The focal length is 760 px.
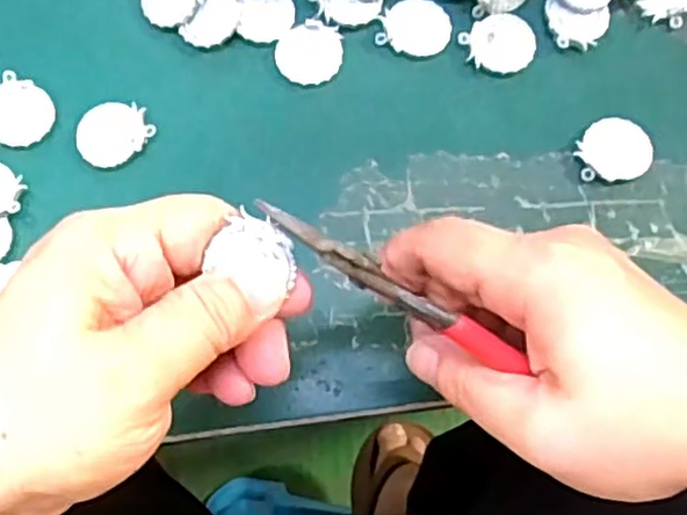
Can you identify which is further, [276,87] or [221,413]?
[276,87]

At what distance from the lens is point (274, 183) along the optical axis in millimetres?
313

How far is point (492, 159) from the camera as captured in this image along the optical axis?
0.319 metres

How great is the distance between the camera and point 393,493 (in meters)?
0.707

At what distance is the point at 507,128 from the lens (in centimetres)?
32.5

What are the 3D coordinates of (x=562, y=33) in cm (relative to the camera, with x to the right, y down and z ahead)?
(9.3, -9.6, 33.4)

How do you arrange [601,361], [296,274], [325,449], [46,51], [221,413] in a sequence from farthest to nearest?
1. [325,449]
2. [46,51]
3. [221,413]
4. [296,274]
5. [601,361]

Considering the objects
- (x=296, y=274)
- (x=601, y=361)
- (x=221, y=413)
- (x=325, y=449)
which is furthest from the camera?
(x=325, y=449)

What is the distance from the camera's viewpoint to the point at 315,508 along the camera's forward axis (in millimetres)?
802

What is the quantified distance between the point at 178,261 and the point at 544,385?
0.357ft

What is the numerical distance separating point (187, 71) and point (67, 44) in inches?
2.10

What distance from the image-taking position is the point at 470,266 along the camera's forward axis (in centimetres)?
22.5

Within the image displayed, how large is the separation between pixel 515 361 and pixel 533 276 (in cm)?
2.8

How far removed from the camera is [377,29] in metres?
0.332

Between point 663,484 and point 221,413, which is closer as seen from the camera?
point 663,484

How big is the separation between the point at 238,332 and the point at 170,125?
0.464 ft

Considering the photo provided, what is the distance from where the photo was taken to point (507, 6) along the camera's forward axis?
0.336 meters

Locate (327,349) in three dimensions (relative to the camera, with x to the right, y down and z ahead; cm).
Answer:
(-0.6, 3.6, 29.3)

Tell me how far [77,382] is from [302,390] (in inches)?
4.84

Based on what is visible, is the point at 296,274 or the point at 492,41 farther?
the point at 492,41

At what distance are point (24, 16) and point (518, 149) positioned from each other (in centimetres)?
22.1

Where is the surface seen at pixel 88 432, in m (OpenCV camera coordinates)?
(-0.061, 0.042, 0.177)

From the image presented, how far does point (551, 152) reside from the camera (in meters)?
0.321
